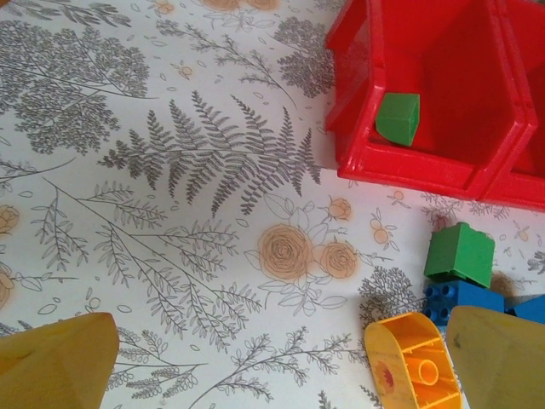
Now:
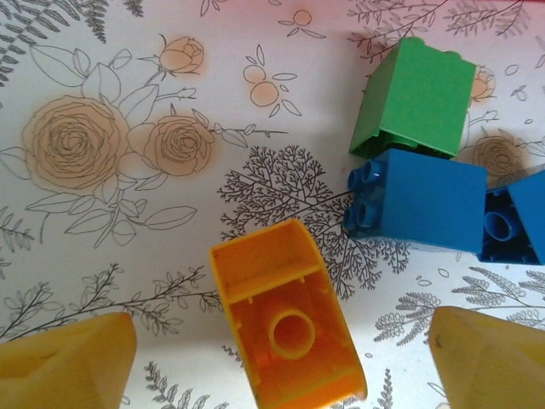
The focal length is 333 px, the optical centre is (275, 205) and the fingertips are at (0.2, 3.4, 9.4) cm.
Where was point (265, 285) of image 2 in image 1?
[417, 344]
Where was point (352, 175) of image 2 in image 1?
[430, 290]
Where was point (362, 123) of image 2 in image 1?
[432, 260]
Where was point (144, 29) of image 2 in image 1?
[321, 191]
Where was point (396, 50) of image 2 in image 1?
[458, 228]
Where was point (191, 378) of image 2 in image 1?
[343, 404]
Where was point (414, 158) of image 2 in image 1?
[471, 287]
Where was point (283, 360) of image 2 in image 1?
[425, 385]
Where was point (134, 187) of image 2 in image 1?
[315, 282]
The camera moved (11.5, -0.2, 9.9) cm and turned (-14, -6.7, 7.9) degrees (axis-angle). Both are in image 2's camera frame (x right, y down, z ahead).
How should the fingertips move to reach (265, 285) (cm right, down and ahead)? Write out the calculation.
Match in image 1: (417, 344)
Lens distortion: small
Without the rotation = (417, 344) rotated by (14, 6.7, -7.9) degrees = (467, 238)
Disparity in x = 467 - 265 = 202 px
Pixels from centre = 467 - 275 = 192 px
Depth = (focal length * move right - pixels from centre * move ahead) / disparity = (333 * 11.5 - 192 * 9.9) / 202 = (3829.5 - 1900.8) / 202 = 1928.7 / 202 = 9.5 cm
Right of the camera = (x - centre x) * depth / focal length = (265 - 275) * 9.5 / 333 = -0.3 cm
Down from the camera = (y - centre y) * depth / focal length = (285 - 205) * 9.5 / 333 = 2.3 cm
Offset = (right, down, depth) - fingertips = (-0.3, 2.3, 9.5) - (0.2, 3.4, 9.4) = (-0.5, -1.1, 0.1) cm
If I closed now, would that point be between the fingertips? maybe
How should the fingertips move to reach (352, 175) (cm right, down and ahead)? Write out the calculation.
Match in image 1: (430, 290)
Lens distortion: small
Without the rotation = (430, 290) rotated by (14, 6.7, -7.9) degrees = (481, 184)
Disparity in x = 481 - 352 = 129 px
Pixels from centre = 481 - 275 = 206 px
Depth = (focal length * move right - pixels from centre * move ahead) / disparity = (333 * 11.5 - 206 * 9.9) / 129 = (3829.5 - 2039.4) / 129 = 1790.1 / 129 = 13.9 cm
Right of the camera = (x - centre x) * depth / focal length = (352 - 275) * 13.9 / 333 = 3.2 cm
Down from the camera = (y - centre y) * depth / focal length = (175 - 205) * 13.9 / 333 = -1.3 cm
Offset = (right, down, depth) - fingertips = (3.2, -1.3, 13.9) - (0.2, 3.4, 9.4) = (3.0, -4.7, 4.5) cm
If I closed now, would that point be between the fingertips? no
